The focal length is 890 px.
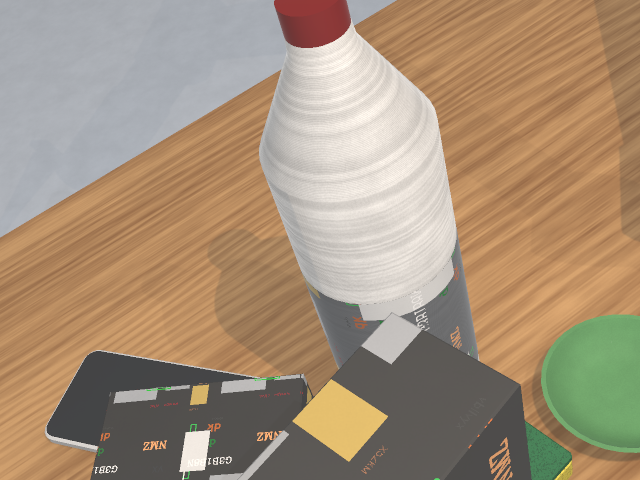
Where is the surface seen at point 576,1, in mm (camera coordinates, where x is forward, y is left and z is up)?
(842, -242, 225)

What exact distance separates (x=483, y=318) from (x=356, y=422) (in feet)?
1.196

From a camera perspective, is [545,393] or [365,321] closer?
[365,321]

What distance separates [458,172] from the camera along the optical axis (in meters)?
0.727

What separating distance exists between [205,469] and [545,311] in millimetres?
311

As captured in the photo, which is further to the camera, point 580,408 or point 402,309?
point 580,408

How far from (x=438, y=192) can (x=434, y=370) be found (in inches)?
6.46

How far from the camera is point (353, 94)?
15.25 inches

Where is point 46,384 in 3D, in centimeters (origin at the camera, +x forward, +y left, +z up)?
(67.7, 20.7, -11.0)

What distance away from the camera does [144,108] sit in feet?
7.548

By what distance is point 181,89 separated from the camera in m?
2.319

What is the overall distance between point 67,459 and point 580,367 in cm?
35.6

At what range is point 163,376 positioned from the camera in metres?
0.646

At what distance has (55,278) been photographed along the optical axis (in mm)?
752

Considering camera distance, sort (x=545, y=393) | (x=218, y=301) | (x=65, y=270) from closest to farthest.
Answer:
(x=545, y=393), (x=218, y=301), (x=65, y=270)

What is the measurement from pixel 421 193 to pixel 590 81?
1.338 feet

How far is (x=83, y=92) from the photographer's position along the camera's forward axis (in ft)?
7.921

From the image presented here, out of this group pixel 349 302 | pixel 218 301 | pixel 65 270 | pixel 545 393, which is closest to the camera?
pixel 349 302

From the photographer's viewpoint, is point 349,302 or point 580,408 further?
point 580,408

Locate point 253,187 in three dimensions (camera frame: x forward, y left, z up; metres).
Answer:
(0.772, 0.057, 0.045)

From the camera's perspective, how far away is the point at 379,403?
0.279 m

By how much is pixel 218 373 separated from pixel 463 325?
8.06 inches

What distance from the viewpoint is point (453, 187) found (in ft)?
2.353
